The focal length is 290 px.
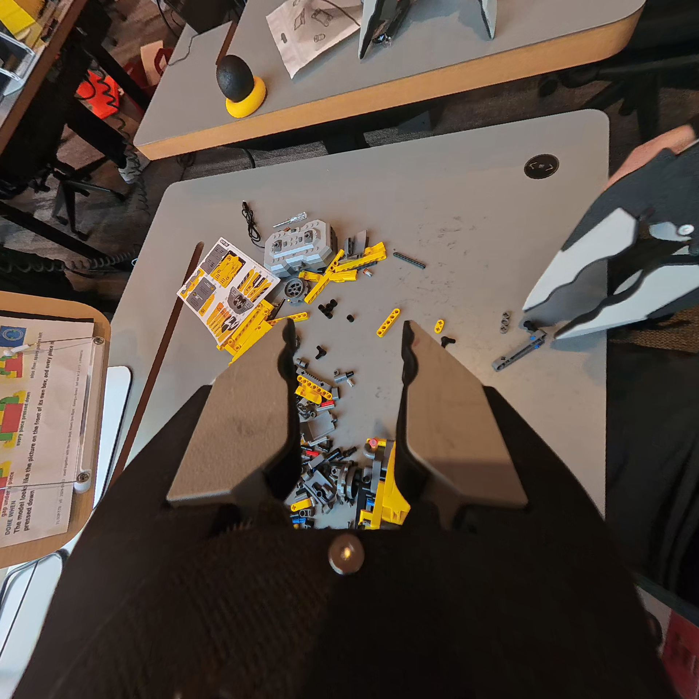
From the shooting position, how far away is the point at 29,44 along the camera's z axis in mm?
1277

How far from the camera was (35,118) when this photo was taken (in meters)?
1.204

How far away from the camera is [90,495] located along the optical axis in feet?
1.219

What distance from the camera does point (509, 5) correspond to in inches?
12.83

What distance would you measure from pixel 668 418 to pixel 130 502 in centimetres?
46.5

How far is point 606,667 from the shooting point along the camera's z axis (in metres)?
0.039

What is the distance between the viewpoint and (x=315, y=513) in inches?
12.78

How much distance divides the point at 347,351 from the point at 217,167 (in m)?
1.942

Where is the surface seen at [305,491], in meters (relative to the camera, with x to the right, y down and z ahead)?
(-0.049, 0.160, 0.330)

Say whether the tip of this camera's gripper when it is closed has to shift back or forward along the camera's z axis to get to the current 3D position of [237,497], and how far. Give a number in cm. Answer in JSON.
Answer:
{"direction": "back", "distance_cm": 9.0}

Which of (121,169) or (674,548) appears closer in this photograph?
(674,548)

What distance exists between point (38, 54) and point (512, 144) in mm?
1879

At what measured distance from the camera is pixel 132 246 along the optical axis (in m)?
1.819

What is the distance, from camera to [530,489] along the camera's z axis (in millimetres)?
64

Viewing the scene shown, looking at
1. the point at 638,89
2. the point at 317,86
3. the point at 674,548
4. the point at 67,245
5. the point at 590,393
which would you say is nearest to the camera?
the point at 590,393

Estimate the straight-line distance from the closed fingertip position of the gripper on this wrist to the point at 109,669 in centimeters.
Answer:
13.1

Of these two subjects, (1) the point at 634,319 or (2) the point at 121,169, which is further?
(2) the point at 121,169

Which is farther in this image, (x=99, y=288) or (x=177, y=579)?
(x=99, y=288)

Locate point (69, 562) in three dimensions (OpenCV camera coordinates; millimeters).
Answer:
(-50, 38, 52)

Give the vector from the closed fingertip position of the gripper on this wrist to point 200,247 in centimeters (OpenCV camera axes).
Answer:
(-27.0, -17.1, 38.0)

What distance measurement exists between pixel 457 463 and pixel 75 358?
21.18 inches

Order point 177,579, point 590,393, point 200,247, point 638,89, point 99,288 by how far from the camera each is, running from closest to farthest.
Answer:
point 177,579 → point 590,393 → point 200,247 → point 638,89 → point 99,288

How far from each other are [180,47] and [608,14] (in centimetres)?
74.3

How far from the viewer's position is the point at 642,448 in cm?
32.0

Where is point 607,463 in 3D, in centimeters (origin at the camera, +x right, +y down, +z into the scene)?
(29.6, 13.1, 33.7)

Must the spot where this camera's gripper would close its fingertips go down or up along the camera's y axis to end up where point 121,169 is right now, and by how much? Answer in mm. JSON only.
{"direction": "up", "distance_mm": 1208}

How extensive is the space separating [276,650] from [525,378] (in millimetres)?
311
